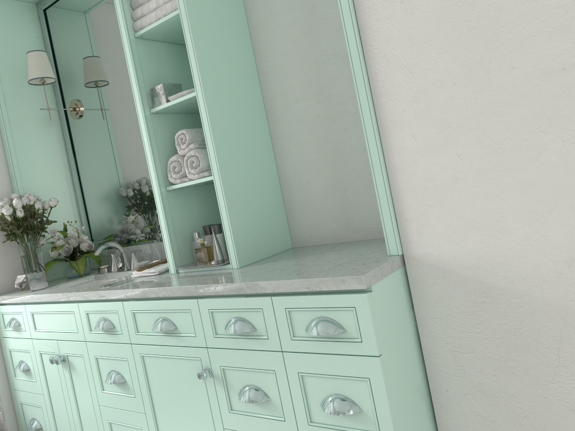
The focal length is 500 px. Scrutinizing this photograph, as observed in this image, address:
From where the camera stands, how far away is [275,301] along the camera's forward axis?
1.85 meters

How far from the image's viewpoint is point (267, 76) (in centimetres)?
263

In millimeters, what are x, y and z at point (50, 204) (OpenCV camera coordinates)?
(-1574, 66, 3301)

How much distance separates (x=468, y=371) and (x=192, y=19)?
6.22ft

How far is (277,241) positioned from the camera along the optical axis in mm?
2582

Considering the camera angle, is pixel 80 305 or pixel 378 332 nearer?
pixel 378 332

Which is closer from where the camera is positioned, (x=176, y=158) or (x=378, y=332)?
(x=378, y=332)

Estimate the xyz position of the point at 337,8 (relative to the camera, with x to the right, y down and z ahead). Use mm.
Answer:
(236, -874, 2339)

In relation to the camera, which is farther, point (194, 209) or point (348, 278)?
point (194, 209)

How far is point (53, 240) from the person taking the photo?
143 inches

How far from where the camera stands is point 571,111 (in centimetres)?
148

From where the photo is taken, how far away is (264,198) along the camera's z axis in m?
2.55

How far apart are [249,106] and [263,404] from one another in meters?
1.42

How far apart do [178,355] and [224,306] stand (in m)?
0.41

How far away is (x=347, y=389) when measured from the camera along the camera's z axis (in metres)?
1.72

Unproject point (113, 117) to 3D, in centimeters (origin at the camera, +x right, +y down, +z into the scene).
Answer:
(-120, -54, 344)

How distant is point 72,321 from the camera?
273cm

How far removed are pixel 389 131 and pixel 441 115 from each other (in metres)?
0.20

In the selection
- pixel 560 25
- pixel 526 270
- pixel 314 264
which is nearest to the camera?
pixel 560 25

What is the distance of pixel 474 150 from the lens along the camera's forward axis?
1.65 metres

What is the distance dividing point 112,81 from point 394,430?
280 cm

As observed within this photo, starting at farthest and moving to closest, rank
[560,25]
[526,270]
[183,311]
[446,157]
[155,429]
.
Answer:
[155,429] → [183,311] → [446,157] → [526,270] → [560,25]

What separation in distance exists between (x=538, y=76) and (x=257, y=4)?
156 cm
